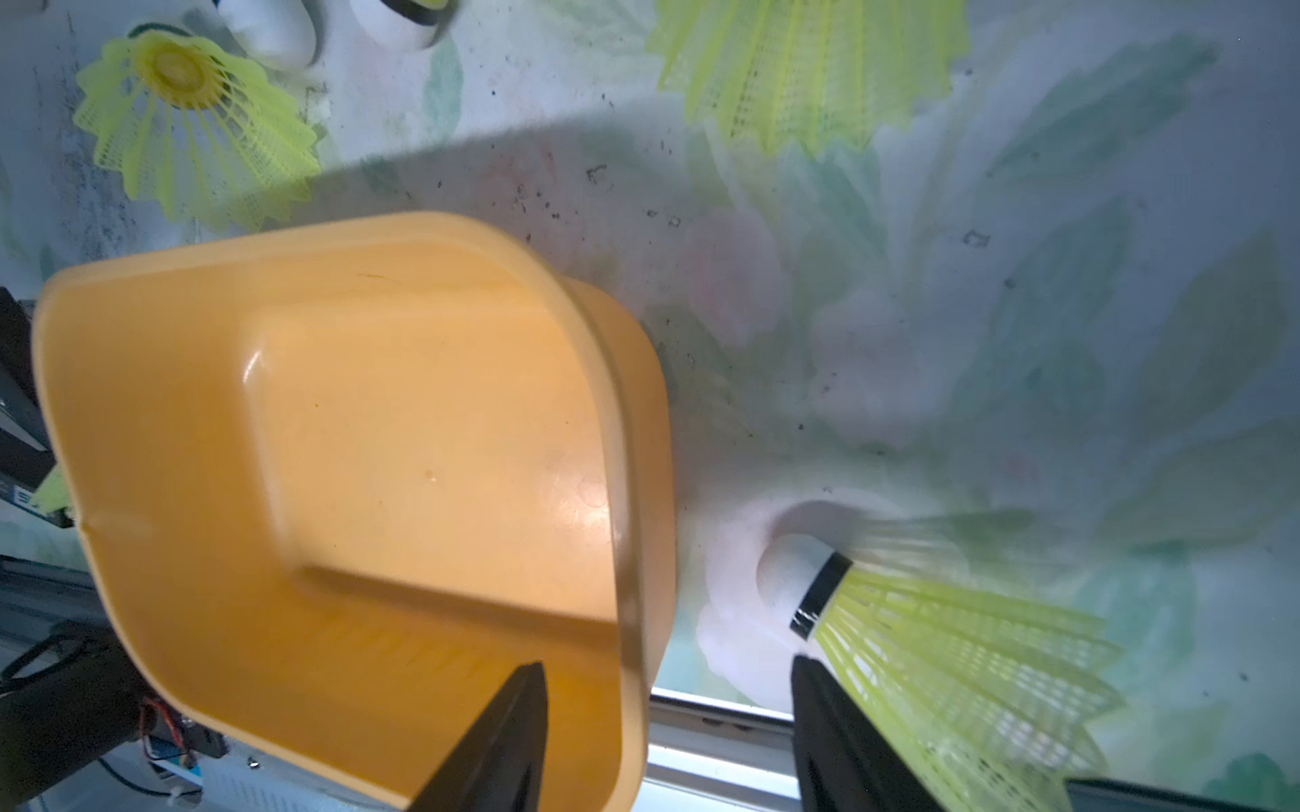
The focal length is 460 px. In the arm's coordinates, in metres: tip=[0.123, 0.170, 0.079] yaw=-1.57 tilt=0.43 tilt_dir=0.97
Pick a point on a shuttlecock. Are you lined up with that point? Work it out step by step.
Shuttlecock: pixel (968, 672)
Going straight down, the gripper lands at: (728, 527)
Gap right in the image ≈ 0.078 m
Gap up in the image ≈ -0.033 m
Image right, in the arm's axes = (cos(yaw), sin(yaw)) = (cos(-1.57), sin(-1.57)) = (0.001, -1.000)
Image up, in the arm's axes = (-sin(yaw), cos(yaw)) = (1.000, 0.001)
Move = gap right × image right + gap up × image up = 0.078 × (0.001, -1.000) + (-0.033) × (1.000, 0.001) = (-0.033, -0.078) m
Goal = tip + move = (0.123, 0.170) + (-0.033, -0.078) = (0.090, 0.092) m
Distance to move = √((-0.033)² + (-0.078)²) = 0.085 m
Lined up (within 0.02 m)? 0.085 ≥ 0.02, so no
